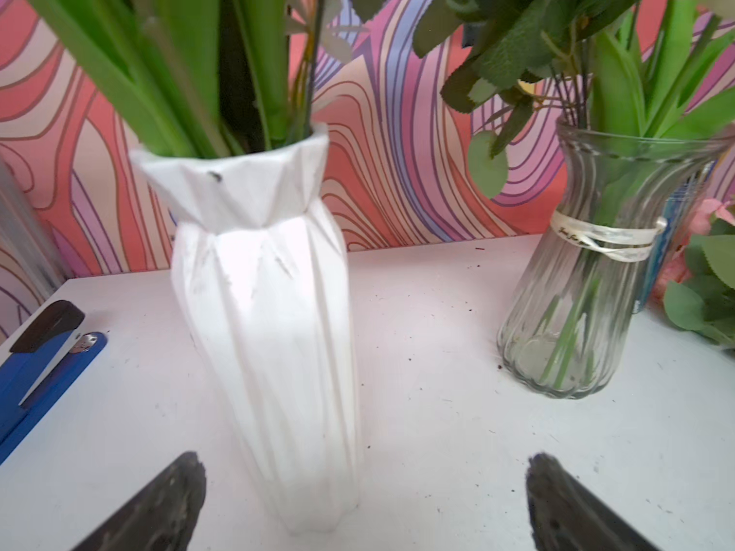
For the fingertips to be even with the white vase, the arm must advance 4.5 centimetres.
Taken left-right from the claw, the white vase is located 3.5 centimetres left.
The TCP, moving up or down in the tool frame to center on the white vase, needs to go 4.6 centimetres up.
